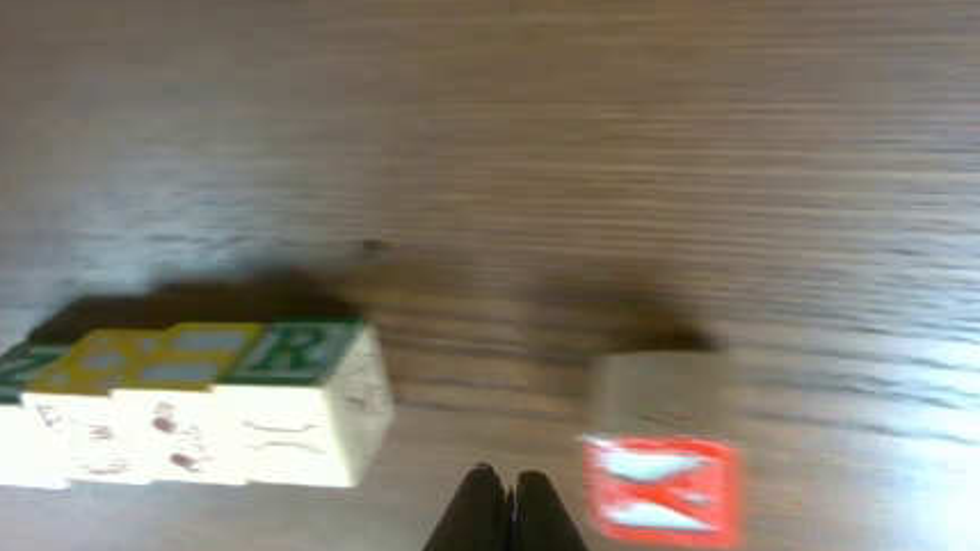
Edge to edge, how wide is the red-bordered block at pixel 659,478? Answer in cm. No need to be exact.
3 cm.

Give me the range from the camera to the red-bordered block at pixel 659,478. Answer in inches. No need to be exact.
6 in.

